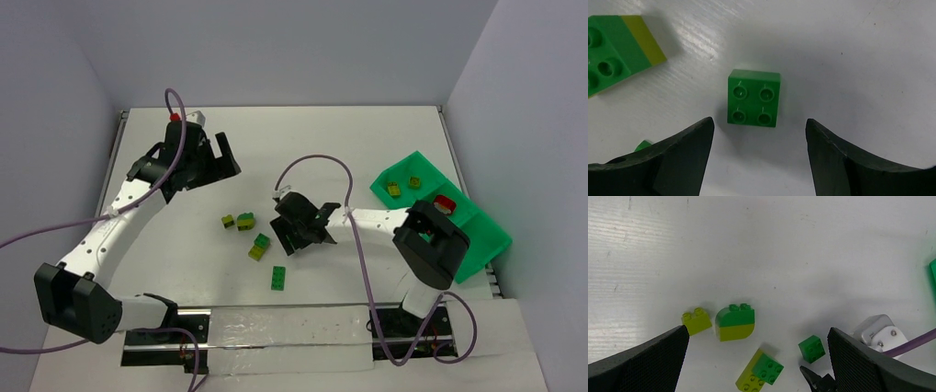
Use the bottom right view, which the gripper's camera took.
Q1. To get my fingers lined up with the rounded two-colour lego at column 735, row 322, which way and how far do I move sideways?
(1) right 4 cm (2) left 4 cm
A1. (2)

Q2. Fingertips to the yellow-green lego at column 697, row 320, what's the distance?
(1) 5 cm (2) 3 cm (3) 9 cm (4) 17 cm
A2. (4)

Q3. Which direction, left or right, aligns the end effector with the square lego at column 811, row 349?
(1) right (2) left
A3. (1)

Q4. How far is the square lego at column 811, row 349 beyond where the jaws currently end, along the gripper axis?
(1) 23 cm (2) 48 cm (3) 5 cm (4) 11 cm
A4. (4)

Q5. Say the depth of the rounded two-colour lego at column 735, row 322.
(1) 20 cm (2) 51 cm (3) 32 cm (4) 13 cm
A5. (3)

Q6. How far is the stacked lego at column 759, row 373 from me, looking through this camera?
(1) 77 cm (2) 34 cm (3) 51 cm
A6. (2)

